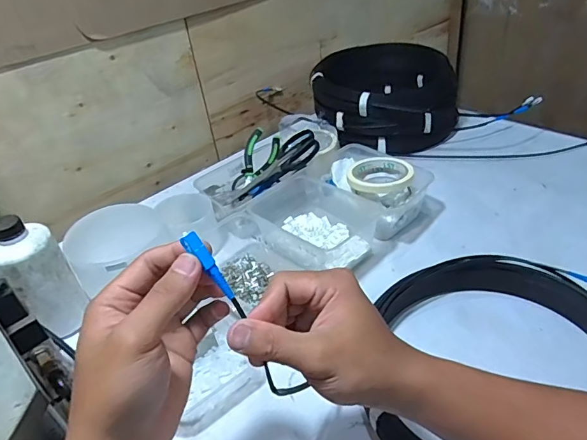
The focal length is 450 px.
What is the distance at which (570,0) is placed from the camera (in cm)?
117.1

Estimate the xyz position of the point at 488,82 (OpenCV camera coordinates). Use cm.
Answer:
(66.3, -46.7, 149.1)

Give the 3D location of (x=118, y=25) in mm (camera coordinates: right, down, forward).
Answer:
(-300, -334, 785)

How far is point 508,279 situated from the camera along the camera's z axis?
527 millimetres

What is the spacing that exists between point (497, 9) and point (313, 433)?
1384 millimetres

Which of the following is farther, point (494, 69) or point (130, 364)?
point (494, 69)

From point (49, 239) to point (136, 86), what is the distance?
1.413ft

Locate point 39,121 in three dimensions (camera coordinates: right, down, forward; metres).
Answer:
(-0.421, -0.163, 0.761)

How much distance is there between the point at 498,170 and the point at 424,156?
131 mm

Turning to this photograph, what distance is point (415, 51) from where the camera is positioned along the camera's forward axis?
0.929 metres

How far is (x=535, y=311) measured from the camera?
0.518m

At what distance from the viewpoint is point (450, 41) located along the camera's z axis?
1.494 m

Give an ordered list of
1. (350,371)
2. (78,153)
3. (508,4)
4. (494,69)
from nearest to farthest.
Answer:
(350,371) → (78,153) → (508,4) → (494,69)

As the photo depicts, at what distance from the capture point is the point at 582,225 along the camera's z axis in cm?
62.4

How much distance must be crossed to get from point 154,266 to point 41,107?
602mm

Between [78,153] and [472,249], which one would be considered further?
[78,153]

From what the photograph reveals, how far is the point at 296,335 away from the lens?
0.924ft

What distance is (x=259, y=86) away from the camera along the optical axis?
1.069 m

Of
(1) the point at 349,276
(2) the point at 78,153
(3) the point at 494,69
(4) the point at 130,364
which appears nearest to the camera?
(4) the point at 130,364

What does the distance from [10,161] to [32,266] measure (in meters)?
0.334

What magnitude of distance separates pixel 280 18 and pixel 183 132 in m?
0.353

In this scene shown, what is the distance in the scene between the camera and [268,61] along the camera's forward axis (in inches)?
41.86

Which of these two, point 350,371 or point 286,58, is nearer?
point 350,371
